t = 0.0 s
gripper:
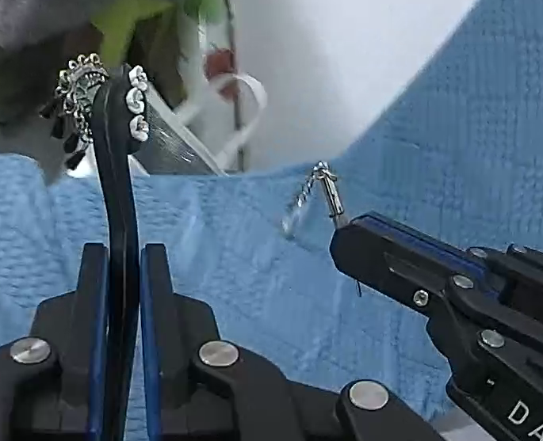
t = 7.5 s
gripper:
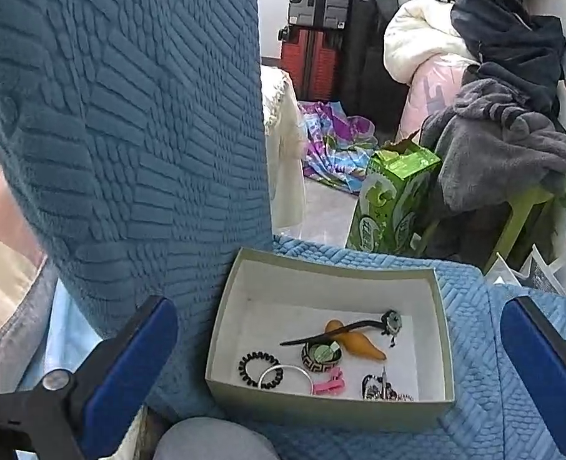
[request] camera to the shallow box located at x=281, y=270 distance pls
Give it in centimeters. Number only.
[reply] 47.5
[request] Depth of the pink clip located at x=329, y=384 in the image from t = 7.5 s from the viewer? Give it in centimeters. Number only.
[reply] 43.6
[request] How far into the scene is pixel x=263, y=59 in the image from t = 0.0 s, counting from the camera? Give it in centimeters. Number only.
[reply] 81.7
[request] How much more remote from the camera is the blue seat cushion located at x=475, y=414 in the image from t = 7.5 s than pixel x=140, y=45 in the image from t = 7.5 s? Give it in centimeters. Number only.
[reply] 18.6
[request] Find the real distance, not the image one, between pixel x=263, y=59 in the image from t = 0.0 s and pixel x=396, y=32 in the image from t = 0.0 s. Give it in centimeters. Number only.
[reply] 27.6
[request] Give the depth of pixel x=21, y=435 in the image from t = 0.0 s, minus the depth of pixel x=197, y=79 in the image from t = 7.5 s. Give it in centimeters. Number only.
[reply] -23.9
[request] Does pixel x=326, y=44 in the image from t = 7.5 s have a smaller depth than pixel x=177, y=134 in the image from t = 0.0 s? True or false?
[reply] False
